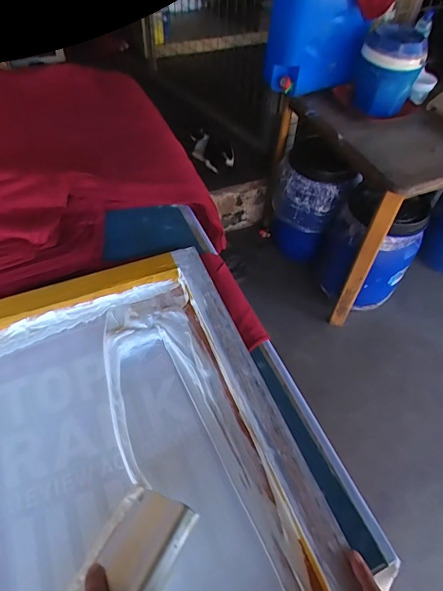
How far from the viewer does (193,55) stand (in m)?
2.080

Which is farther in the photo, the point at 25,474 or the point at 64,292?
the point at 64,292

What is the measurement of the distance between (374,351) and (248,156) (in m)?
1.100

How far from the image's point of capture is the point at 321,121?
134.0cm

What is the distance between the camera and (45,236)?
683 millimetres

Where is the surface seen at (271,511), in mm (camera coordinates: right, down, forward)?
(61, 261, 497)

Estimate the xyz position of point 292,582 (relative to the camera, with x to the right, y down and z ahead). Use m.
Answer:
(0.078, 0.315, 0.453)

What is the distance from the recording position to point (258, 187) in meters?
1.869

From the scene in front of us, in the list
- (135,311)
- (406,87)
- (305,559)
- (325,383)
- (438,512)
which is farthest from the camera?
(325,383)

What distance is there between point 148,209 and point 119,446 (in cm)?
46.5

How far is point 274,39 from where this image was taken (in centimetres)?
132.8

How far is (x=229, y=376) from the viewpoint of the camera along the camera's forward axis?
0.578m

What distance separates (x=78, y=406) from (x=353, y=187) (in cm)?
128.9

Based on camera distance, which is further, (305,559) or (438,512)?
(438,512)

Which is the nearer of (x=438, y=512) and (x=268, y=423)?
(x=268, y=423)

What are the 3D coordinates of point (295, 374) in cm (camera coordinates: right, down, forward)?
(33.8, 36.3, 189.0)

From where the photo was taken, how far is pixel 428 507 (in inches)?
55.96

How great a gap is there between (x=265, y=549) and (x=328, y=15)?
1350 mm

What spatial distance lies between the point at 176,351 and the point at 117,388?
0.325 feet

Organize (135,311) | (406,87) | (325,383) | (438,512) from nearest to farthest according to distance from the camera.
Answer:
(135,311) → (406,87) → (438,512) → (325,383)

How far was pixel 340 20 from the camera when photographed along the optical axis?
1220mm

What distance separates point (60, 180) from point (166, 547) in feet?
1.896

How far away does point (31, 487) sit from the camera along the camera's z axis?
1.650ft
